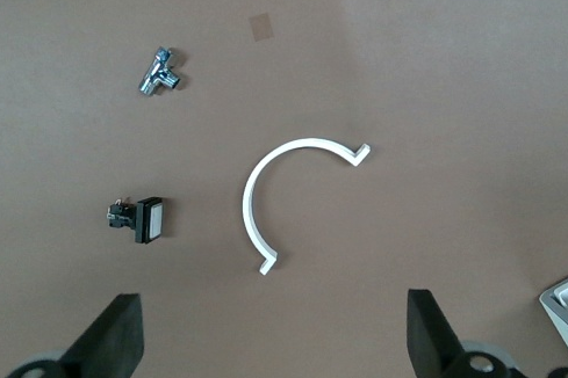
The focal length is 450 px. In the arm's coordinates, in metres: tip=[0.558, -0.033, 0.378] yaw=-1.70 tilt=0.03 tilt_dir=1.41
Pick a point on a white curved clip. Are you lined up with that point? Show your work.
White curved clip: pixel (308, 143)
Going straight down, the gripper lands at: (306, 155)
Gap right in the picture ≈ 0.003 m
Gap up in the picture ≈ 0.016 m
Picture right, in the arm's axes = (cos(yaw), sin(yaw)) = (cos(-1.70), sin(-1.70)) = (-0.129, -0.992)
Picture up, in the arm's axes = (-sin(yaw), cos(yaw)) = (0.992, -0.129)
Move = gap right × picture right + gap up × picture up = 0.003 × (-0.129, -0.992) + 0.016 × (0.992, -0.129) = (0.015, -0.005) m
New position = tip + move = (0.558, -0.033) + (0.015, -0.005) = (0.573, -0.038) m
Length of the move = √(0.015² + (-0.005)²) = 0.016 m
Lined up (within 0.02 m)? 0.016 < 0.02, so yes
